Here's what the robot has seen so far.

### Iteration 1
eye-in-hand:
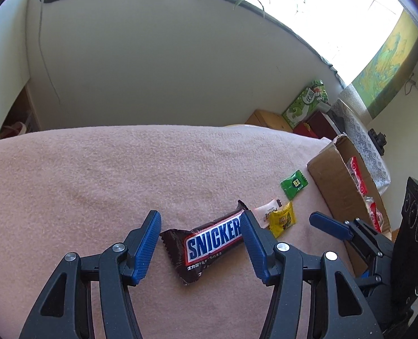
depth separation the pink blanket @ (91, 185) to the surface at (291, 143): 145 millimeters
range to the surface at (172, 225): 124 millimeters
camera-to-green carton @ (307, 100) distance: 750 millimeters

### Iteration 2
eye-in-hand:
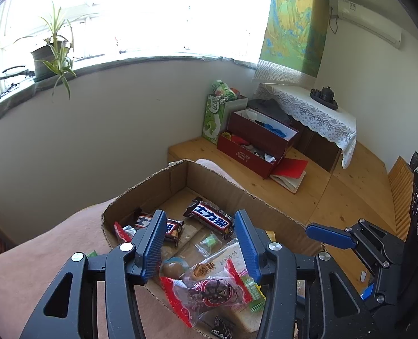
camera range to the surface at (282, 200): 659 millimeters
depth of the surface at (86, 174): 565 millimeters
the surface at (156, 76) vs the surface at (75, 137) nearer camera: The surface at (75, 137)

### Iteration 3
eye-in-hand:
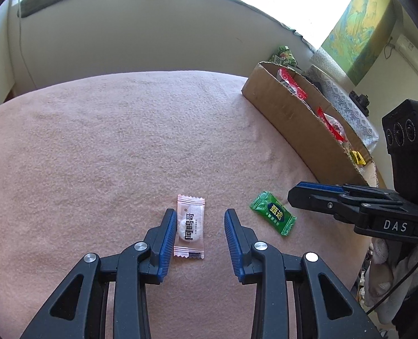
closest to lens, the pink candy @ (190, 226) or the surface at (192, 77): The pink candy @ (190, 226)
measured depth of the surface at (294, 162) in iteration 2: 784 millimeters
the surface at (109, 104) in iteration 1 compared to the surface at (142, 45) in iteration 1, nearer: The surface at (142, 45) in iteration 1

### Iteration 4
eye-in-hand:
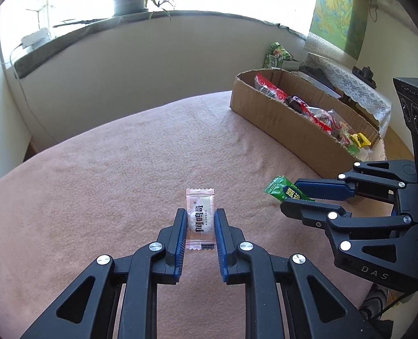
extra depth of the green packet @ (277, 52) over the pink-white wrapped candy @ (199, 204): 569 millimeters
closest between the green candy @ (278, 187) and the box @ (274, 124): The green candy

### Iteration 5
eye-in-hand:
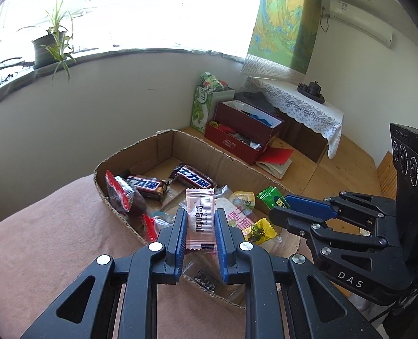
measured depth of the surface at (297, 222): 126 millimeters
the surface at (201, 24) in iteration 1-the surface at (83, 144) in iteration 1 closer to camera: The surface at (83, 144) in iteration 1
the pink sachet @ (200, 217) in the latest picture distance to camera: 119 millimeters
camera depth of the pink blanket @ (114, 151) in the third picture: 132 millimeters
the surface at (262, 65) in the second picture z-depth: 872 millimeters
